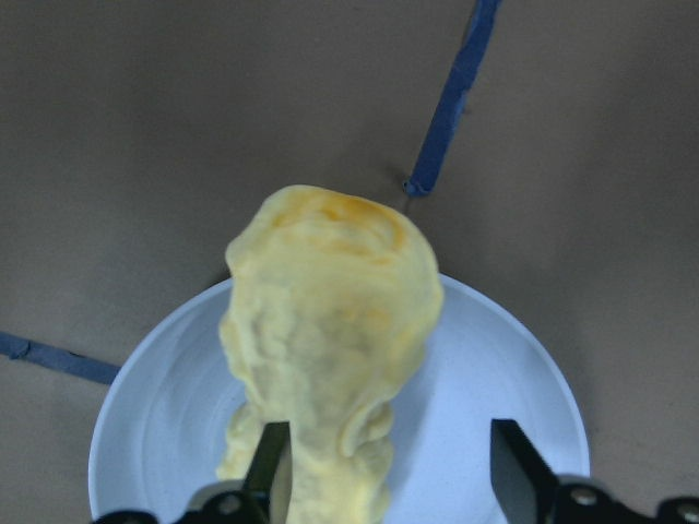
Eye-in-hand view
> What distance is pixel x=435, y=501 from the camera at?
About 0.231 m.
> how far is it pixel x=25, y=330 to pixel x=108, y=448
Somewhere around 0.064 m.
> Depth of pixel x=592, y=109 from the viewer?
Close to 0.199 m.
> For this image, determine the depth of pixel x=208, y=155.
I'd estimate 0.202 m.
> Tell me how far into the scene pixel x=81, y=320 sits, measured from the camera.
It's roughly 0.216 m from the lens.
